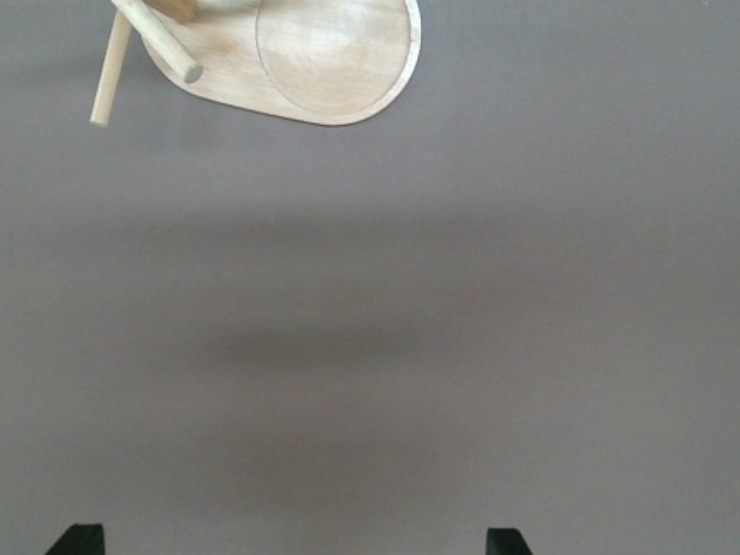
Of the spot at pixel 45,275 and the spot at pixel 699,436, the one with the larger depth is the spot at pixel 699,436.
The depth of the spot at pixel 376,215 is 0.545 metres.
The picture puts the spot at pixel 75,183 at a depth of 0.519 metres.
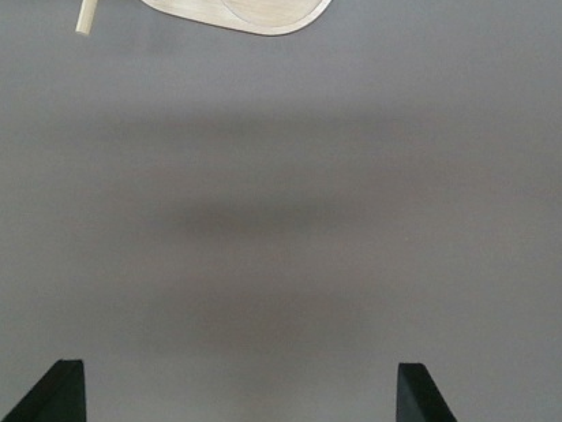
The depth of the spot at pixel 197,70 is 0.526 metres.
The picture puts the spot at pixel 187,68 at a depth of 0.525 metres.
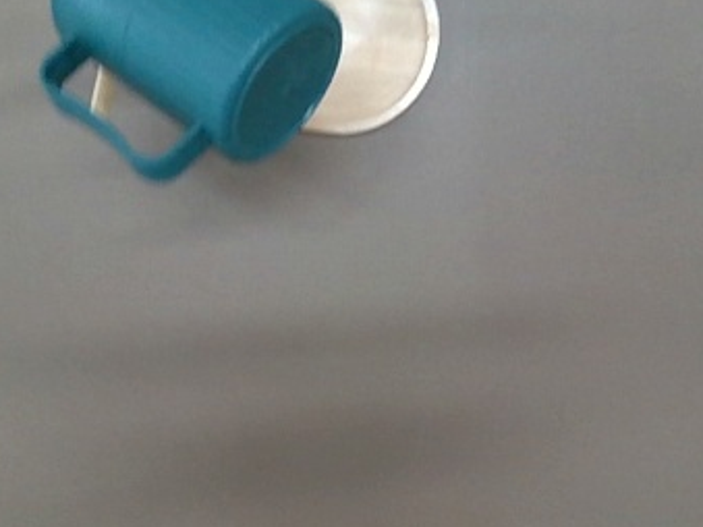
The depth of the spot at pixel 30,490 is 0.612 metres.
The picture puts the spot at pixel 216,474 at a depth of 0.615 metres.
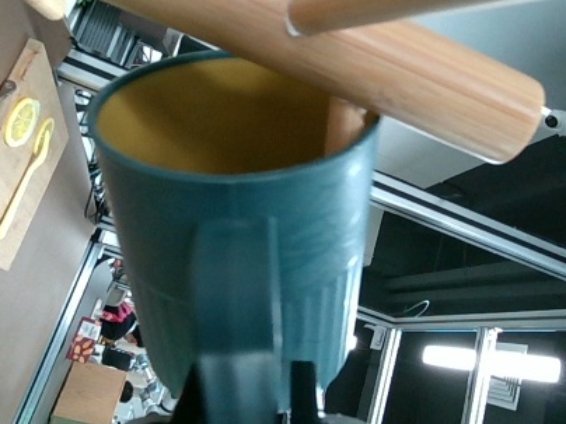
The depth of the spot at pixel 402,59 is 0.126 metres.
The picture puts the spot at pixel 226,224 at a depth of 0.116 metres.
